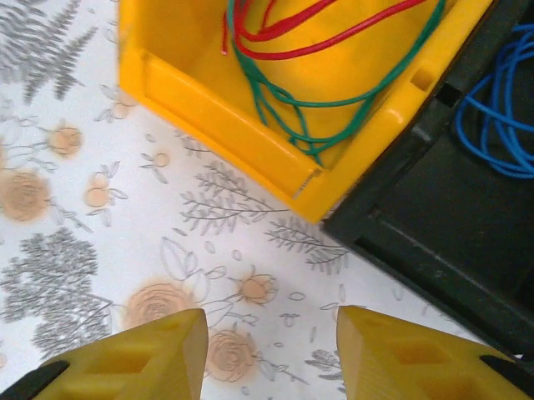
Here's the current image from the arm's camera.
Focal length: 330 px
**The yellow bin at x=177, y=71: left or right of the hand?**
Hmm, left.

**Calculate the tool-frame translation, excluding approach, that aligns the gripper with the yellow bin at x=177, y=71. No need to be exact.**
It's 4 centimetres left and 6 centimetres up.

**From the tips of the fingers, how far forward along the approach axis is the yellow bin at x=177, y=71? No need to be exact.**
9 centimetres or so.

